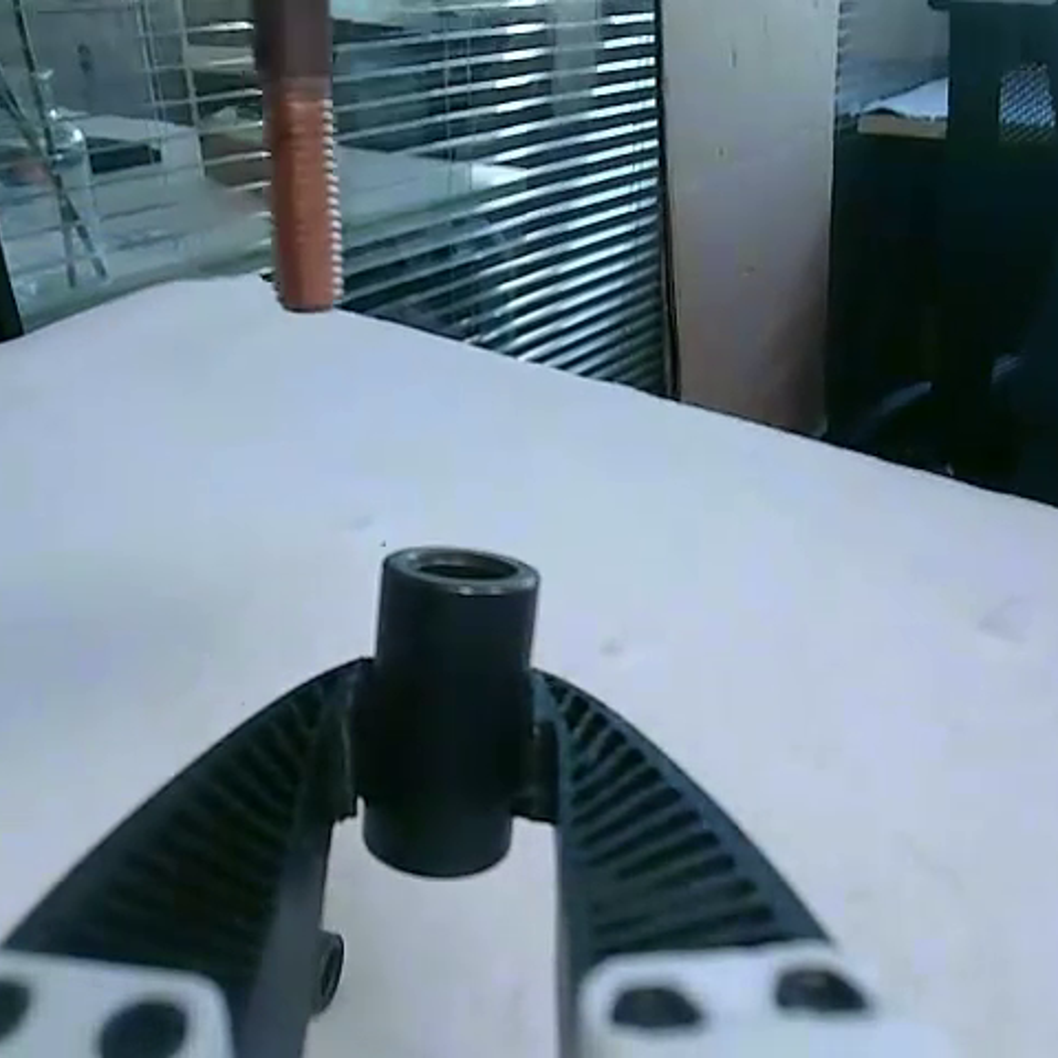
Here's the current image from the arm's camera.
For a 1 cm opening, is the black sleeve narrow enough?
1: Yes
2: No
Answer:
2
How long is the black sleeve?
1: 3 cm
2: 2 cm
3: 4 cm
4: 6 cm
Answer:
3
